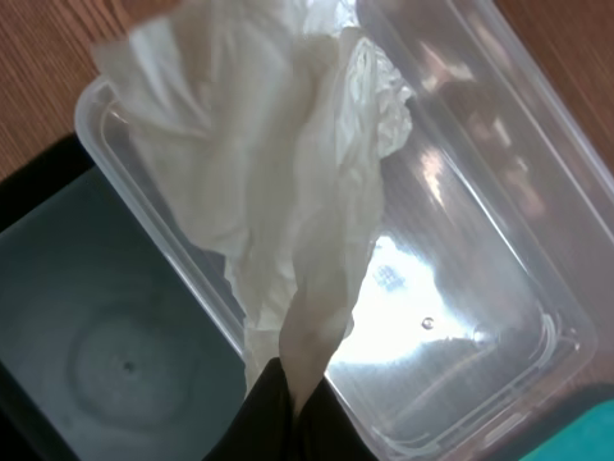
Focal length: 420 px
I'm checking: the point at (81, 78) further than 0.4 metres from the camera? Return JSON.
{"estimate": false}

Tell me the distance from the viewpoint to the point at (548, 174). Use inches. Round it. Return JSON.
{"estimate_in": 12}

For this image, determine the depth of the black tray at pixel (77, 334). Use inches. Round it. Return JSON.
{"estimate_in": 11}

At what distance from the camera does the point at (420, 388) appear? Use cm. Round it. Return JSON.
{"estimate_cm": 30}

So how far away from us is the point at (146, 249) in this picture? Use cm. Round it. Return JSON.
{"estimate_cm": 28}

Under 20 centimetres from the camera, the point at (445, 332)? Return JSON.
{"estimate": false}

